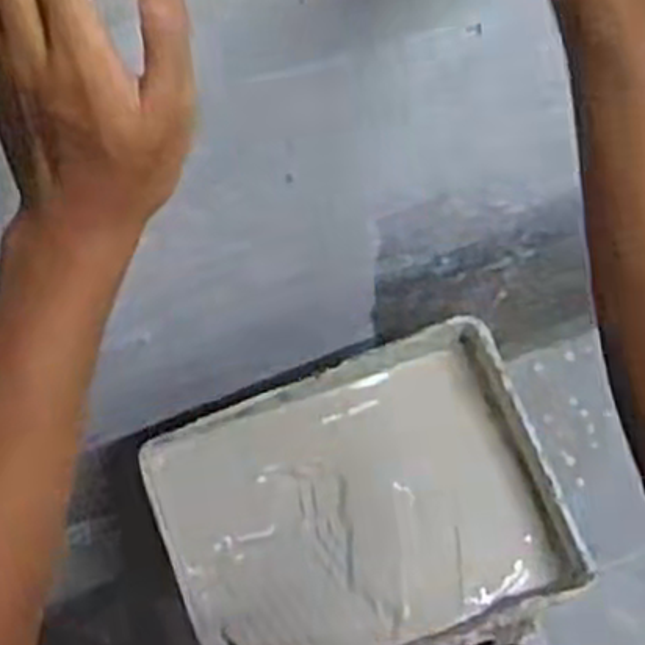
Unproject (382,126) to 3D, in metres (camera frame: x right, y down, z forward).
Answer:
(0.040, -0.133, 0.773)

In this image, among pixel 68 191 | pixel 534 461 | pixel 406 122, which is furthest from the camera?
pixel 534 461

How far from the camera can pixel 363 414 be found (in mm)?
1097

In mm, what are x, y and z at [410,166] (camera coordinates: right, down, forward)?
(66, -117, 864)

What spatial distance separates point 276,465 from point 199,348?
5.53 inches

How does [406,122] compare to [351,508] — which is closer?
[406,122]

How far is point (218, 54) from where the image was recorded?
0.606m

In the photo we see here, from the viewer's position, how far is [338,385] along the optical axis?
1.103 m

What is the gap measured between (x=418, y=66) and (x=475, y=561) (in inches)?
20.74

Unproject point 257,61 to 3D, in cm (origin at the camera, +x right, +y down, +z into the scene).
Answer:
(-3.6, -14.5, 63.4)

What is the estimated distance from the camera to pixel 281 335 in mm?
1166

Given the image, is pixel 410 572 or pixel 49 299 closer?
pixel 49 299

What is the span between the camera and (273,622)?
3.403 feet

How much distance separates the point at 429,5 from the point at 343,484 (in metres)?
0.552

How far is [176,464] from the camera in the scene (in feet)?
3.496

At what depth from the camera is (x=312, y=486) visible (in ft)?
3.538

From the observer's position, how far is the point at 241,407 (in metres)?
1.094

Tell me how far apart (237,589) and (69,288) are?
0.633 m

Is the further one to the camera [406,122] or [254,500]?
[254,500]

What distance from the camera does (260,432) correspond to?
42.65 inches

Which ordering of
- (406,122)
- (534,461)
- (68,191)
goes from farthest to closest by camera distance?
(534,461) > (406,122) > (68,191)

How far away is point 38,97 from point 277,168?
35.4 centimetres

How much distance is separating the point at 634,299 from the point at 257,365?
71.9cm
